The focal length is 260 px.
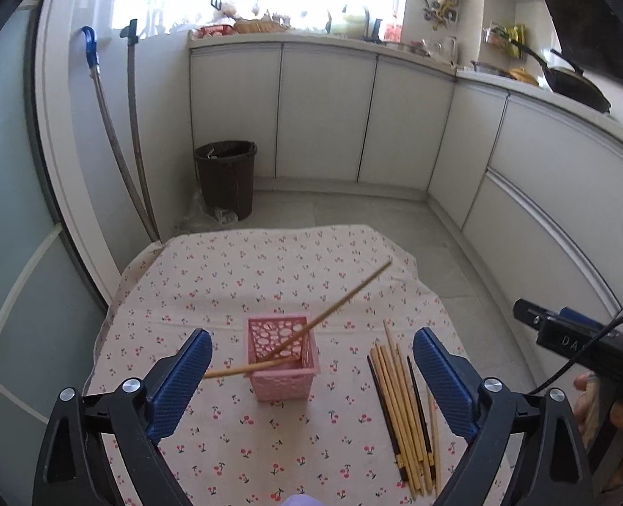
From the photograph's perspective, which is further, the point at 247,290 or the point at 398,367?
the point at 247,290

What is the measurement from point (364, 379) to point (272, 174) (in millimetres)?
1074

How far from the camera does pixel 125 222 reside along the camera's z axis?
1.939 ft

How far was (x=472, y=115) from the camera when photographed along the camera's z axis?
84.2 centimetres

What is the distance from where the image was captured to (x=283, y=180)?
1239 millimetres

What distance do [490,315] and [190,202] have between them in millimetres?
1324

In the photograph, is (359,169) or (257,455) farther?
(359,169)

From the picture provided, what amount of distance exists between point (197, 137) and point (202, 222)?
1.444 ft

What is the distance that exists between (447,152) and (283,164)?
0.800m

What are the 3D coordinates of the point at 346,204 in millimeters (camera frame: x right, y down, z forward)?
(172, -238, 1257)

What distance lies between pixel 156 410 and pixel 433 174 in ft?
4.716

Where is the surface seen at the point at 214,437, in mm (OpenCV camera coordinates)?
(-121, 227, 248)

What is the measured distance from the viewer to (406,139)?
3.670 feet

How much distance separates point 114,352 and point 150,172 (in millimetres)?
623

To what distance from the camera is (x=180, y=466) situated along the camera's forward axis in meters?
0.205

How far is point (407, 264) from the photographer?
0.587 m

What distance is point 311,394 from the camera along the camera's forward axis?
1.023 ft

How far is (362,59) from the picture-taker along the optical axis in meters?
0.871

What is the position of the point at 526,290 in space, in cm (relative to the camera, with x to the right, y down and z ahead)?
(69.2, 11.6, 62.2)

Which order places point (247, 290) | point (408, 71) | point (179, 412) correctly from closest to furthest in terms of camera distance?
1. point (179, 412)
2. point (247, 290)
3. point (408, 71)

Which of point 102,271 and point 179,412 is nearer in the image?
point 179,412

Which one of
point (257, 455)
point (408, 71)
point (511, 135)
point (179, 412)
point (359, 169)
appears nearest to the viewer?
point (179, 412)

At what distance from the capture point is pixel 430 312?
1.440 ft
